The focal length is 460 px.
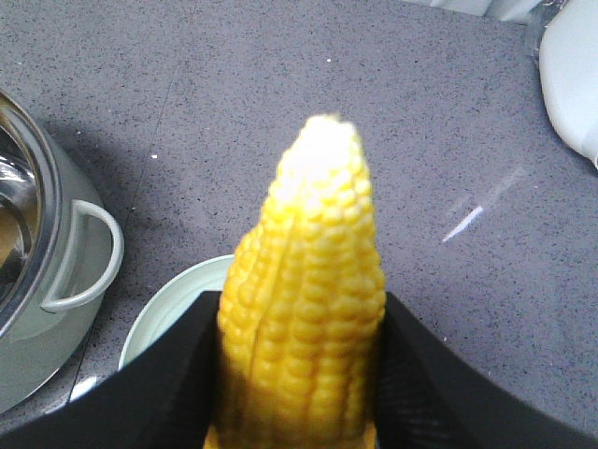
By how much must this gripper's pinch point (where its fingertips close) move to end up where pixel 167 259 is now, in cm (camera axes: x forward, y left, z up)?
(29.7, 11.7, -1.4)

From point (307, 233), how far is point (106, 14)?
0.523 m

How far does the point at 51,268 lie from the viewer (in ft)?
0.979

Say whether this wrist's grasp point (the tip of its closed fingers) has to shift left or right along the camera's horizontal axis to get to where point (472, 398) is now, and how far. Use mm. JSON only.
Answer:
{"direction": "right", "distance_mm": 27}

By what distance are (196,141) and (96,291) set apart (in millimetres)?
219

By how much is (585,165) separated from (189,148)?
0.414m

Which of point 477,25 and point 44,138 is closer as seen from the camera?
point 44,138

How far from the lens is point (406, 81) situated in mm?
524

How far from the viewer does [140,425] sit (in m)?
0.062

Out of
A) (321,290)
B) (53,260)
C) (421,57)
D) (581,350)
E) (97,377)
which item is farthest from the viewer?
(421,57)

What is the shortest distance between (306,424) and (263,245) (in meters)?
0.037

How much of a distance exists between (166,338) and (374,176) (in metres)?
0.399

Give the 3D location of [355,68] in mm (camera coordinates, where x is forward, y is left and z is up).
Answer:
(525, -66, 162)

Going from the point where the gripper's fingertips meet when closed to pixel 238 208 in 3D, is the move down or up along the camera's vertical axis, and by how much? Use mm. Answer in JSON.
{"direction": "up", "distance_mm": 33}

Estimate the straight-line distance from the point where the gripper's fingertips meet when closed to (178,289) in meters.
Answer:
0.305

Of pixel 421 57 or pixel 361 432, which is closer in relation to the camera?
pixel 361 432

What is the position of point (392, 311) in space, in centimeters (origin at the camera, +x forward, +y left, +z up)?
(10.3, -2.1, -2.3)

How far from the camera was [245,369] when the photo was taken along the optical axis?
0.308 feet

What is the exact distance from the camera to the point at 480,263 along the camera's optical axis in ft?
1.447

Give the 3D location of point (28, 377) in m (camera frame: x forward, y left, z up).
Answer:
(0.352, 0.204, -0.126)

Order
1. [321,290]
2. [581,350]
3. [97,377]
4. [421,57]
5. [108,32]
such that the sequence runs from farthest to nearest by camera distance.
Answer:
[421,57], [108,32], [581,350], [97,377], [321,290]

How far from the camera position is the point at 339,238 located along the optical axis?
92mm

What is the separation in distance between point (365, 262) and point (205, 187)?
368mm

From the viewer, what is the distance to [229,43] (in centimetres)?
52.2

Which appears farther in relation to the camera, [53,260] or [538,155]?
[538,155]

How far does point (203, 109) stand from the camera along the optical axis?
0.481 m

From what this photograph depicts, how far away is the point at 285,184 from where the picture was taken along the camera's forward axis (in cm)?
9.5
